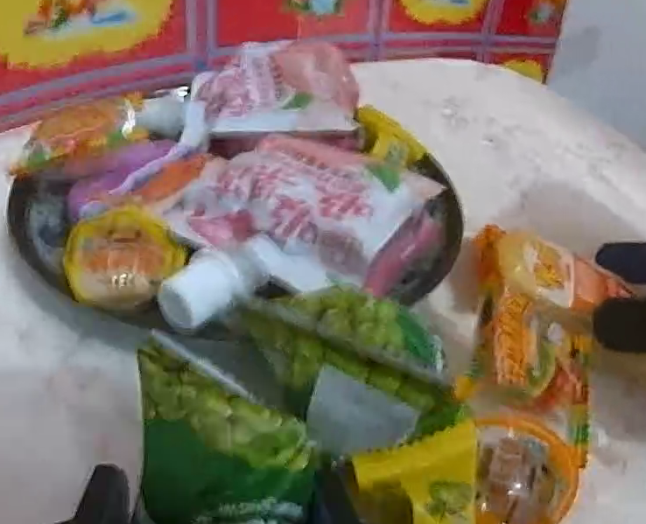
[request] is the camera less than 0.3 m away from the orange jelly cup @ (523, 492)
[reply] Yes.
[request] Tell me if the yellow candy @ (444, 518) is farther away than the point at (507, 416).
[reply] No.
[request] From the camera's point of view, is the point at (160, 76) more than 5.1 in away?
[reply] Yes.
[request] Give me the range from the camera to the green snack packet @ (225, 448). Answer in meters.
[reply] 0.10 m.
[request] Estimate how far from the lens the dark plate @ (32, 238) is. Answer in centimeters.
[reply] 17 cm.
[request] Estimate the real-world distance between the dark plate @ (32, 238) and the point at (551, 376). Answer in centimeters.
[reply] 18 cm.
